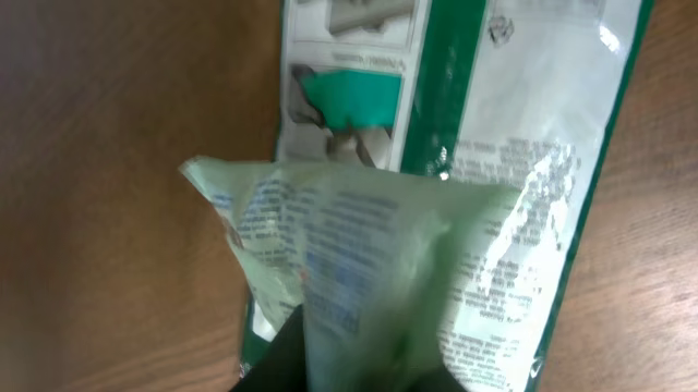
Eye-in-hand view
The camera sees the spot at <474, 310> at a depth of 14.9cm.
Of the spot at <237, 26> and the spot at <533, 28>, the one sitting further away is the spot at <237, 26>.
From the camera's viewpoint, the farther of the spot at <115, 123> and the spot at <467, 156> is the spot at <115, 123>.
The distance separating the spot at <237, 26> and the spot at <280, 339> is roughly 16.0cm.
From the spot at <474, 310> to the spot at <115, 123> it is 22.1cm.
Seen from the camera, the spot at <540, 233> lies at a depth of 13.9cm.
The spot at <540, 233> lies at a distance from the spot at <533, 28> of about 7.7cm.
